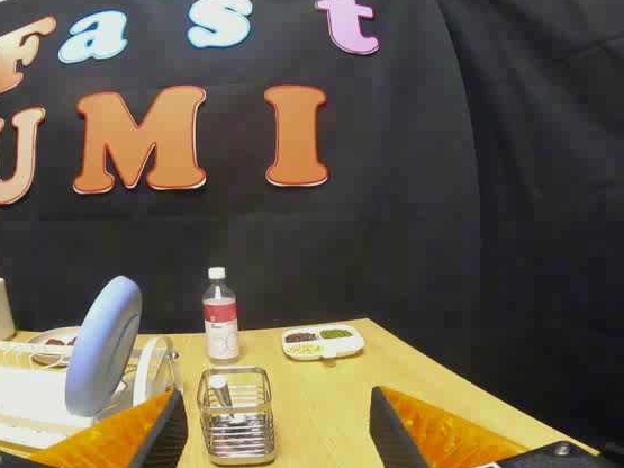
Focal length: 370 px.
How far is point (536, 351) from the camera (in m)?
0.69
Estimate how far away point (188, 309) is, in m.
0.86
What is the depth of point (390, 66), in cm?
85.1
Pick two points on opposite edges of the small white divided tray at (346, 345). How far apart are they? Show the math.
Physical size ≈ 14.8 cm
Edge pixels: (282, 346), (363, 338)
Apparent size = √((363 − 282)² + (346 − 338)²) = 81 px
